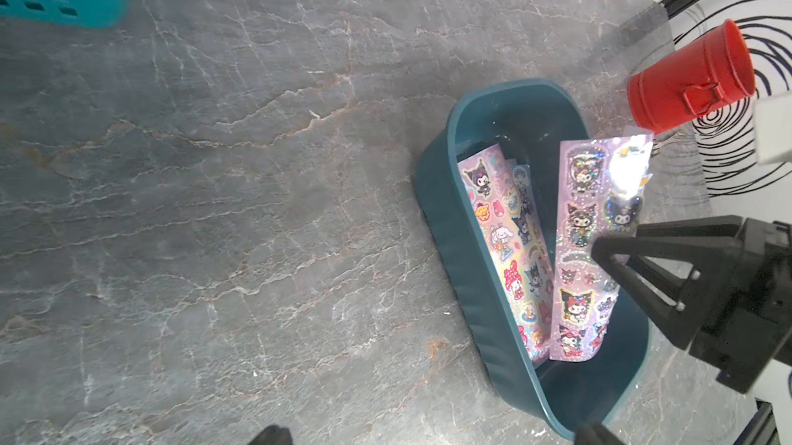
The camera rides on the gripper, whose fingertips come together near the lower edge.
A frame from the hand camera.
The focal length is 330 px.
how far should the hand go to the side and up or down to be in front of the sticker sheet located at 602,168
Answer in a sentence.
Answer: Pointing the fingers straight at the sticker sheet located at 602,168 calls for a shift of 4.6 inches right and 1.3 inches up.
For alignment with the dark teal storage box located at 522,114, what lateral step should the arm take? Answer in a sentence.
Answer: Laterally, the dark teal storage box located at 522,114 lies away from the gripper tips by 3.3 inches right.
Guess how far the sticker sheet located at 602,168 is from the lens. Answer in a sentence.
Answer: The sticker sheet located at 602,168 lies at roughly 8.9 inches from the camera.
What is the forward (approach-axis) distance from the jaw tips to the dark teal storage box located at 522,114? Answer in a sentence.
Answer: The dark teal storage box located at 522,114 lies ahead of the gripper tips, along the gripper axis, by 10.2 inches.
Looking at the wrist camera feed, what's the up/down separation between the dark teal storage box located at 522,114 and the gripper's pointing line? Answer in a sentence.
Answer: Relative to where the jaws point in the wrist view, the dark teal storage box located at 522,114 is 2.1 inches up.
